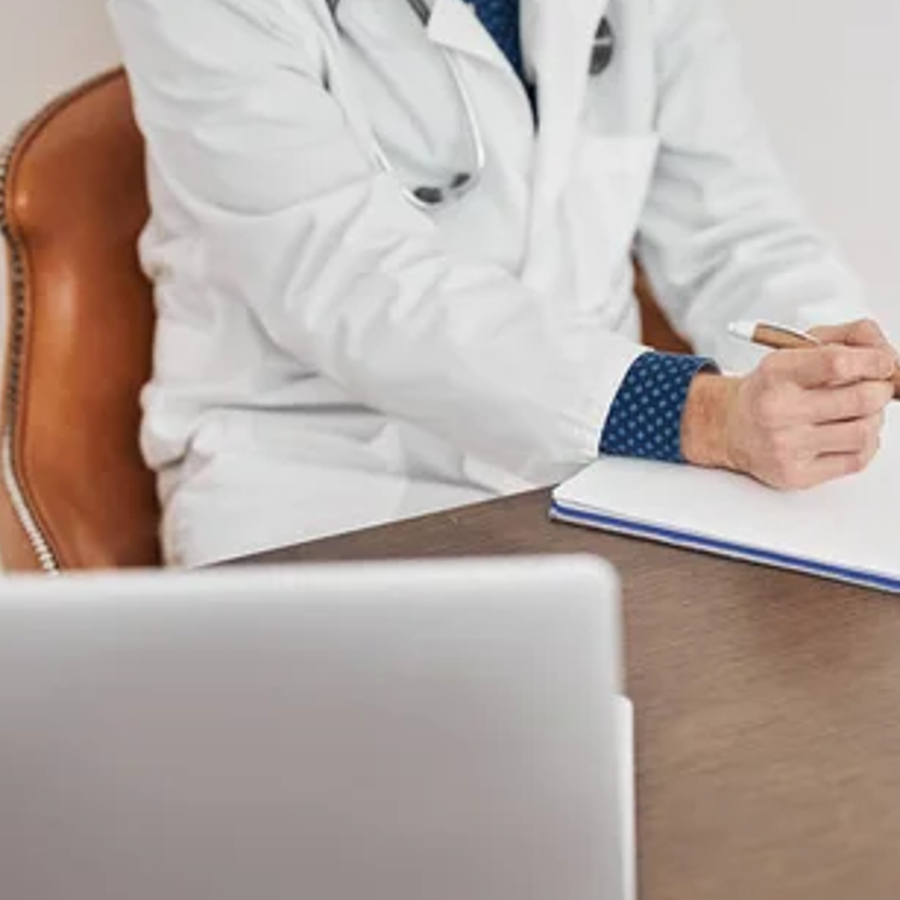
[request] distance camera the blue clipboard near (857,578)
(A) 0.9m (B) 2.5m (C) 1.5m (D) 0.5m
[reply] (C) 1.5m
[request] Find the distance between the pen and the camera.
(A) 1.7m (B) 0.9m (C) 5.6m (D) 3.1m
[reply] (A) 1.7m
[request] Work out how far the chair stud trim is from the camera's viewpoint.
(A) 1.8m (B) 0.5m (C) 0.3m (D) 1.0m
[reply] (A) 1.8m
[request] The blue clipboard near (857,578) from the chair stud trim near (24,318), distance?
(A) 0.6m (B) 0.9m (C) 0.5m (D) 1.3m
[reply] (A) 0.6m
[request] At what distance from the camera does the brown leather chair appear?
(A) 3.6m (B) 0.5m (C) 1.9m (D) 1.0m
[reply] (C) 1.9m
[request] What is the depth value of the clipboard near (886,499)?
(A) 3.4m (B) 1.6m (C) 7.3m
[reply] (B) 1.6m
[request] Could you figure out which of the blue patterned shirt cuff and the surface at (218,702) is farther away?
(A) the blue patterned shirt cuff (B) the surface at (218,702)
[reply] (A) the blue patterned shirt cuff
